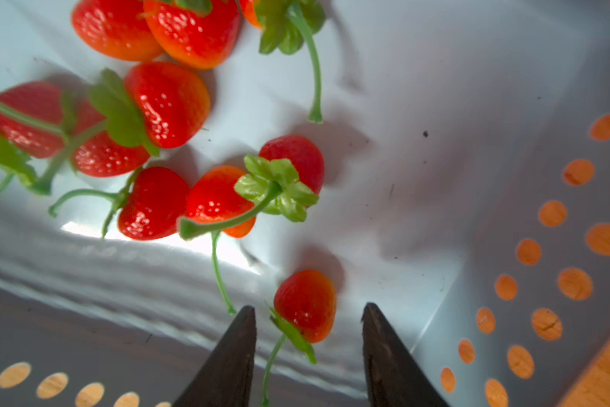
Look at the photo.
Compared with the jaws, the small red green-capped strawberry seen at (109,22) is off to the left.
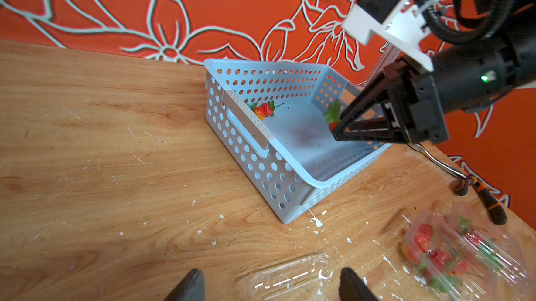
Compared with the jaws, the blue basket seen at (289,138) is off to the right.
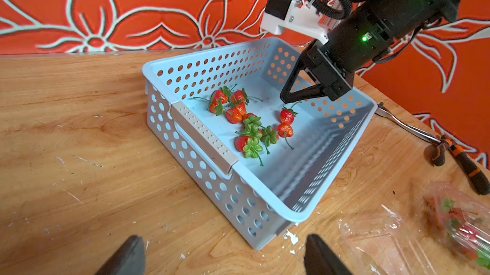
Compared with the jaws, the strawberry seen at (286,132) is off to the right.
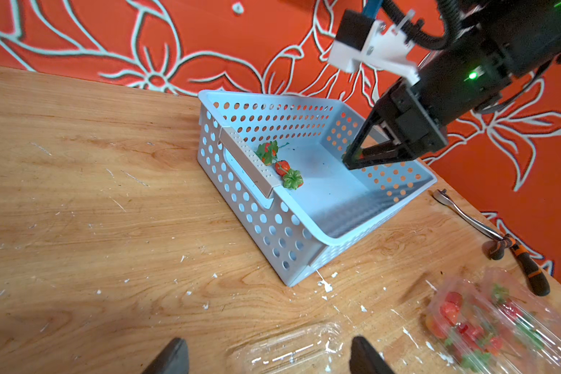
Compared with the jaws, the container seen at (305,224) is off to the right.
